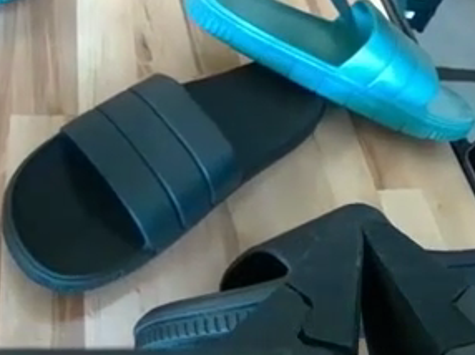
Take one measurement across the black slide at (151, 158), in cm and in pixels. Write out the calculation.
Real span ≈ 9.2 cm
Edge pixels: (107, 101), (200, 220)
Span in the image = √((200 − 107)² + (220 − 101)²) = 151 px
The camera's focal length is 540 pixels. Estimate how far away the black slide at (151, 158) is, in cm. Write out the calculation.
Depth = focal length × real span ÷ span in the image = 540 × 9.2 ÷ 151 = 32.9 cm
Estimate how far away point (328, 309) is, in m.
0.07
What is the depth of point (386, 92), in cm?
41.7
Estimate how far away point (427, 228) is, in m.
0.42
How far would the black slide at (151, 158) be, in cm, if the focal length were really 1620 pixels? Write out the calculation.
Depth = focal length × real span ÷ span in the image = 1620 × 9.2 ÷ 151 = 98.7 cm
